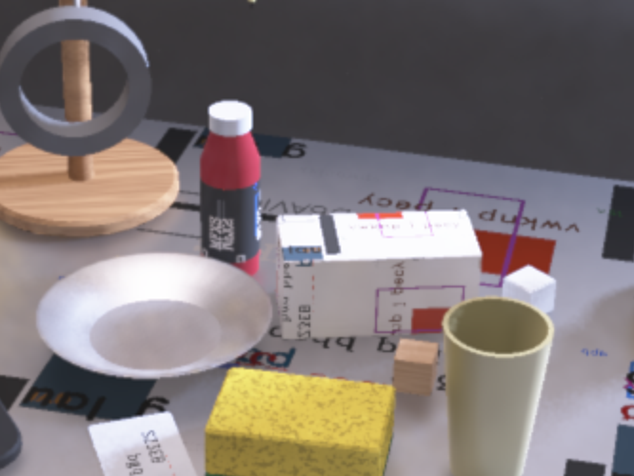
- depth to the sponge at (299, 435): 1057mm
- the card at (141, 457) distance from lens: 1100mm
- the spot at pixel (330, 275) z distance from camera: 1197mm
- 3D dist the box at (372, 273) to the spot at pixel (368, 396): 132mm
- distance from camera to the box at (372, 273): 1200mm
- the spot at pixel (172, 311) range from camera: 1243mm
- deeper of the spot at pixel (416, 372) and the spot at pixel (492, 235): the spot at pixel (492, 235)
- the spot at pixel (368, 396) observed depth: 1093mm
